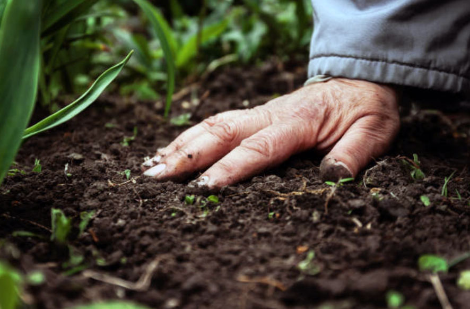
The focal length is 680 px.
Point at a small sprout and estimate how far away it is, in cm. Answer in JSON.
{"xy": [60, 225], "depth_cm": 40.6}
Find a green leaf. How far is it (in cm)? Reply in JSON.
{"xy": [78, 102], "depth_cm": 45.5}
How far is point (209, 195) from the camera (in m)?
0.465
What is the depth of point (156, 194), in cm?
46.8
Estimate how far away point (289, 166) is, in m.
0.510
